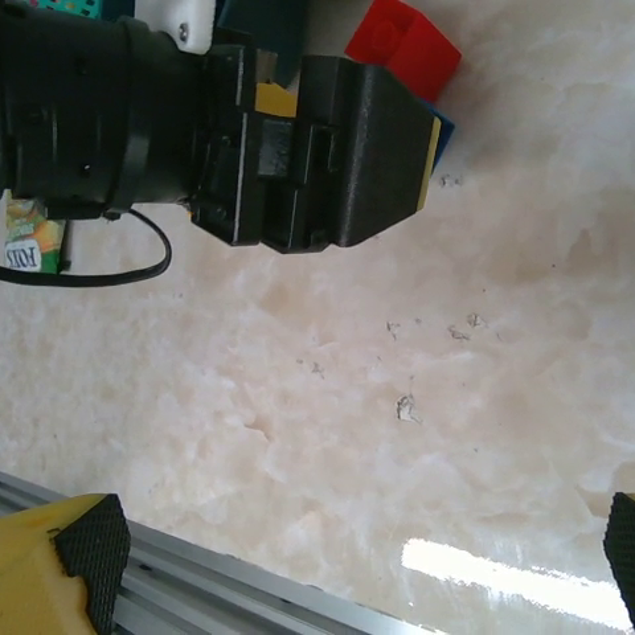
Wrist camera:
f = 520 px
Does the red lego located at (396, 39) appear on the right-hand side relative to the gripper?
yes

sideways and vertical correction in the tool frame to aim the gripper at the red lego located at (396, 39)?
1.4 cm right, then 8.6 cm up

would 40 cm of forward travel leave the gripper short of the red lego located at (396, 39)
no

